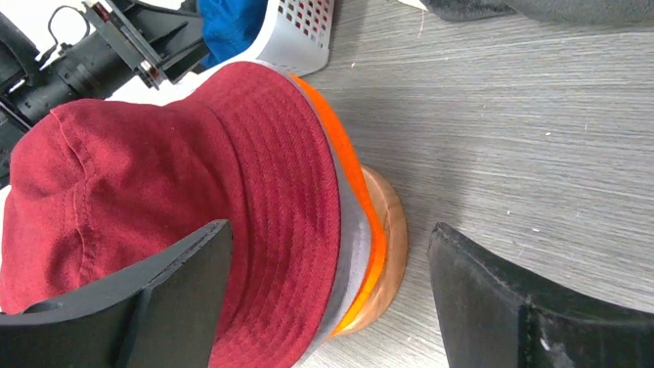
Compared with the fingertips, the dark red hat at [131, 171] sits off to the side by 96 mm left.
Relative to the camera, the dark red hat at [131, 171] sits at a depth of 204 mm.
